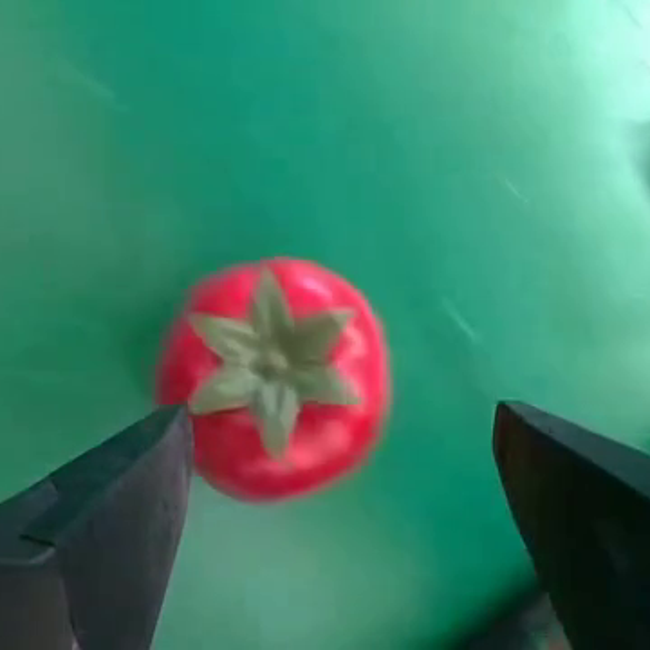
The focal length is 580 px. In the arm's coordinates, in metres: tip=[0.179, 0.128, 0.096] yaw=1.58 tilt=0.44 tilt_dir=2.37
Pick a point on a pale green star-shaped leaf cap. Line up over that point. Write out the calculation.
Pale green star-shaped leaf cap: pixel (275, 376)
Spot straight below the gripper: (308, 395)
Offset right in the image ≈ -0.007 m
Offset up in the image ≈ 0.004 m
Image right, in the arm's axes = (cos(yaw), sin(yaw)) = (cos(1.58), sin(1.58)) = (-0.009, 1.000)
Image up, in the arm's axes = (-sin(yaw), cos(yaw)) = (-1.000, -0.009)
Move = offset right × image right + offset up × image up = -0.007 × (-0.009, 1.000) + 0.004 × (-1.000, -0.009) = (-0.004, -0.007) m
New position = tip + move = (0.179, 0.128) + (-0.004, -0.007) = (0.175, 0.121) m
Distance to move = √((-0.004)² + (-0.007)²) = 0.008 m
Lined up before moving (within 0.02 m)? 0.008 < 0.02, so yes
